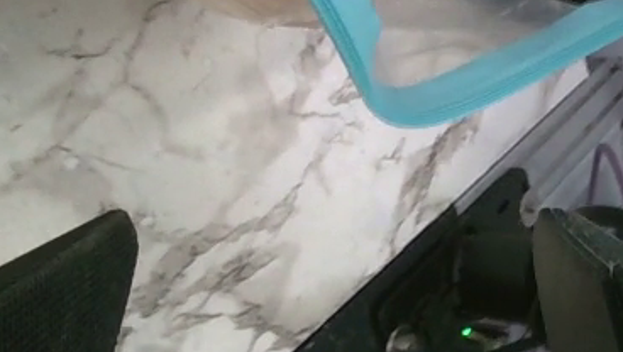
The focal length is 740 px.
Prompt: Camera-wise, the spot at <473, 237> or the spot at <12, 134>, which is closer?
Response: the spot at <12, 134>

Prompt: Does the spot at <21, 342> appear closer to the camera than the spot at <307, 80> in this picture?
Response: yes

Prompt: How far is the spot at <237, 232> located from the spot at <100, 269>?
Response: 24.3 cm

Prompt: I'd like to know which is nearer the camera: the spot at <100, 269> or the spot at <231, 320>.
Response: the spot at <100, 269>

Prompt: What is the depth value of the spot at <237, 232>?
Response: 37.7 cm

